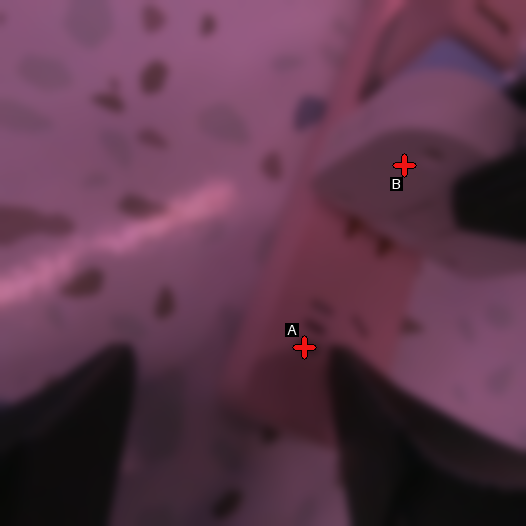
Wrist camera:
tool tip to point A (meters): 0.022
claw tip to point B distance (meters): 0.070
